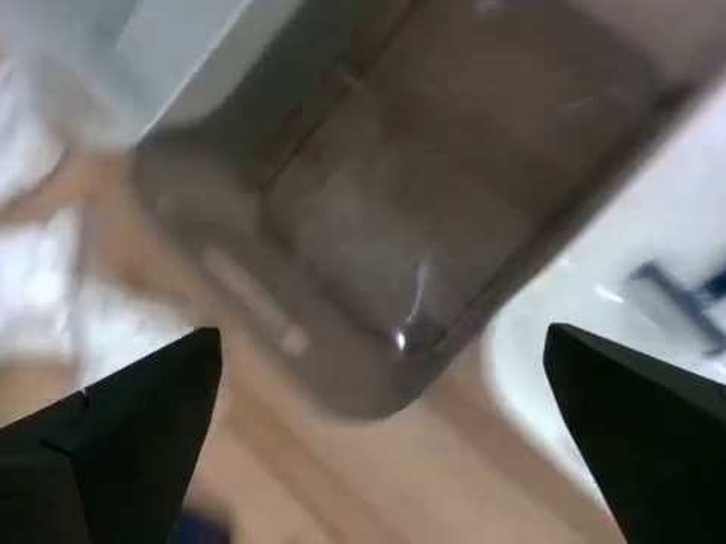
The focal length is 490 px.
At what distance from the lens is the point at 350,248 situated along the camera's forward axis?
0.243m

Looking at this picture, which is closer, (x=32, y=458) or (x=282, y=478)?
(x=32, y=458)

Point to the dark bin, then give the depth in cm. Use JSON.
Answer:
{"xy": [442, 225], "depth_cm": 23.1}

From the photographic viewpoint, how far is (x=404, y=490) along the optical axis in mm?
229

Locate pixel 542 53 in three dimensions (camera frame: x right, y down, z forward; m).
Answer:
(0.081, -0.099, 0.224)

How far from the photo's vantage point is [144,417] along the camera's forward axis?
0.239ft

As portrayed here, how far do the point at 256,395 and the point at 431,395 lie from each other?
0.090 m

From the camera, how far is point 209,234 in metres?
0.204

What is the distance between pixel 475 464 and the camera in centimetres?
22.2

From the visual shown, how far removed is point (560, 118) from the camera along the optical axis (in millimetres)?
220

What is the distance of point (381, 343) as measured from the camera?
0.236 meters

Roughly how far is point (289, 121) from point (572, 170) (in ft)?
0.448

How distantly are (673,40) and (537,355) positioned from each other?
5.54 inches

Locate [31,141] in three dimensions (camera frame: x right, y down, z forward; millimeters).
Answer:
(-210, -83, 303)

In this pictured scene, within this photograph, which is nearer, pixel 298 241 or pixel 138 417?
pixel 138 417

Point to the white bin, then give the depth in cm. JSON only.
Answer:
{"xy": [566, 309], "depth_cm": 21.2}

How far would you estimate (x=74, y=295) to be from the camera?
0.898 ft

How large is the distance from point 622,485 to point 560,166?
0.158m

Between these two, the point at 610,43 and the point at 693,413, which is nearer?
the point at 693,413
